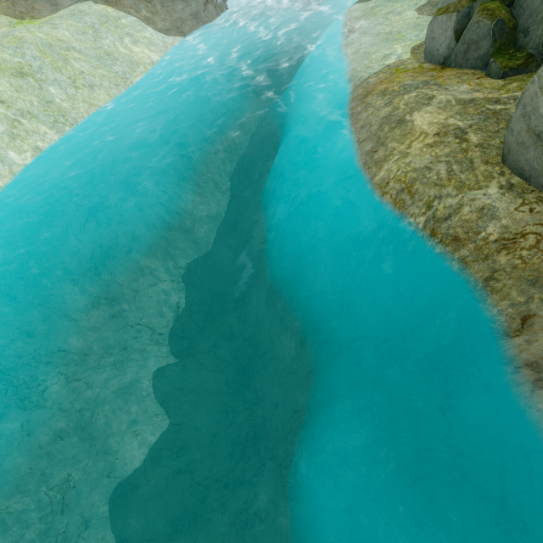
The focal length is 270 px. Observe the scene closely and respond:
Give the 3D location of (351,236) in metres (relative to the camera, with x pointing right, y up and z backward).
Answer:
(2.74, 1.20, -9.27)

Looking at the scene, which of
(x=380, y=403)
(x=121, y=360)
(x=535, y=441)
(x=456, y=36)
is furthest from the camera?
(x=121, y=360)

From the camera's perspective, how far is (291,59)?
88.8ft

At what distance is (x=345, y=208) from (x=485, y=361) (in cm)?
598

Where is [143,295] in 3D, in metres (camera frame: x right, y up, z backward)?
(-7.02, -1.33, -14.92)

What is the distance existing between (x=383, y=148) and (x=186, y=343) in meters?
13.6

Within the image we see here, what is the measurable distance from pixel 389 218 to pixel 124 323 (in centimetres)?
1343

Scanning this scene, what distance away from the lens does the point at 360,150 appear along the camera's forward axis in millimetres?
9742

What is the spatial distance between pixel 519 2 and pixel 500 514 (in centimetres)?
1394

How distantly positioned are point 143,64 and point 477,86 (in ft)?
68.2

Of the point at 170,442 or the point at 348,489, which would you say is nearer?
the point at 348,489

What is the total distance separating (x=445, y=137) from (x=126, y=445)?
15897 mm

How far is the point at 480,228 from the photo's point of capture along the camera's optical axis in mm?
6473

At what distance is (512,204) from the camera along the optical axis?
620 cm

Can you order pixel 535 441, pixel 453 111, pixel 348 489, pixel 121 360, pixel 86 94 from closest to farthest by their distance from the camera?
pixel 535 441, pixel 348 489, pixel 453 111, pixel 121 360, pixel 86 94

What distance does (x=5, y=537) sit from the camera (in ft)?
32.2

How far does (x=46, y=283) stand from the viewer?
13.2 m

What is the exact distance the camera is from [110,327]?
1384cm

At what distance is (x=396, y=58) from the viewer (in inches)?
481

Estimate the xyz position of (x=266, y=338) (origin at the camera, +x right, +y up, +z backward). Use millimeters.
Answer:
(-244, -3532, -14219)

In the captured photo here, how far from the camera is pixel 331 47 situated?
15.8 m

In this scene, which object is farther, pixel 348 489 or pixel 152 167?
pixel 152 167

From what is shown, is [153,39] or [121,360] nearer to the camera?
[121,360]
